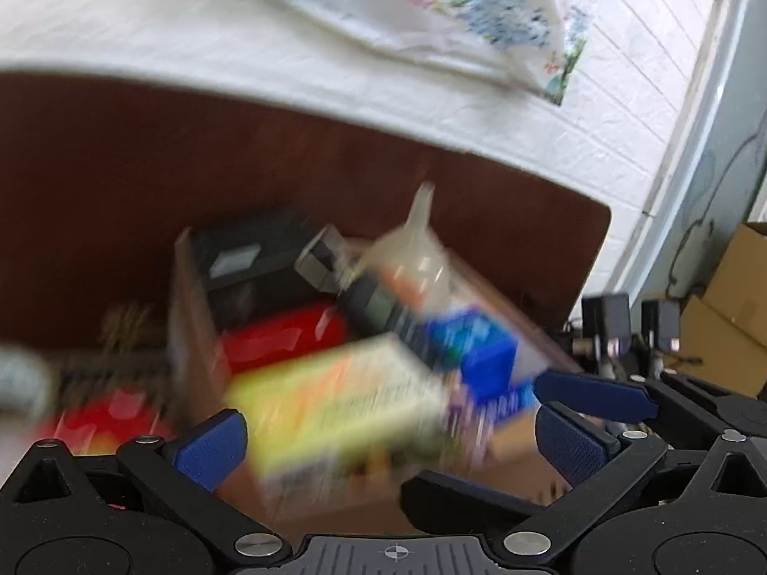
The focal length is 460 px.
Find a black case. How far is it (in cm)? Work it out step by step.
Position in the image: (246, 260)
Endpoints: (201, 283), (299, 255)
Span in the image = sqrt((299 - 201)^2 + (283 - 255)^2) = 102 px
Actual span ≈ 6.9 cm
Depth = focal length * actual span / span in the image = 460 * 6.9 / 102 = 31.1 cm
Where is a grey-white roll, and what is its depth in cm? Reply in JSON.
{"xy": [2, 377], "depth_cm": 23.7}
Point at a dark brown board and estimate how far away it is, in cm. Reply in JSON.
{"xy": [130, 181], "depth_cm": 31.4}
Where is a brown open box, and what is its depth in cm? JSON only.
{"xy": [191, 315], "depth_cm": 29.2}
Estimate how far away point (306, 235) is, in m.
0.33
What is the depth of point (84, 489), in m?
0.07
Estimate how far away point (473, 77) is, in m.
0.46
